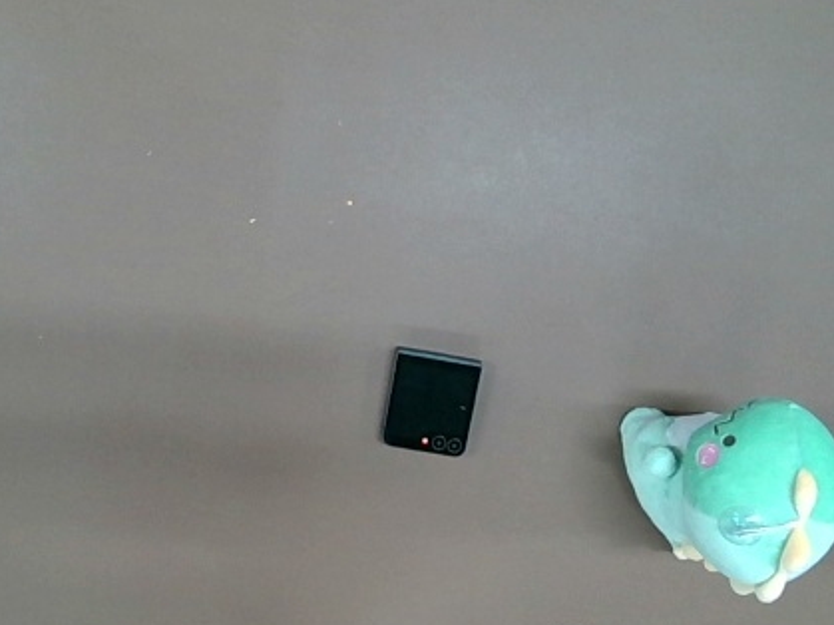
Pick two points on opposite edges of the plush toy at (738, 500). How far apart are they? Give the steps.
True span ≈ 12.5 cm
Endpoints: (731, 413), (746, 594)
Apparent span = √((746 − 731)² + (594 − 413)²) = 182 px
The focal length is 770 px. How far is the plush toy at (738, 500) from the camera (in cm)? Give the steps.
Depth = focal length × true span ÷ apparent span = 770 × 12.5 ÷ 182 = 52.9 cm
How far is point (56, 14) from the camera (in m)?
0.608
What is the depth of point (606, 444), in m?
0.659
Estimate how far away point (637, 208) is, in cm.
62.5
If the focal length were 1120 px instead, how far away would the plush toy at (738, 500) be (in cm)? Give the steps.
Depth = focal length × true span ÷ apparent span = 1120 × 12.5 ÷ 182 = 76.9 cm
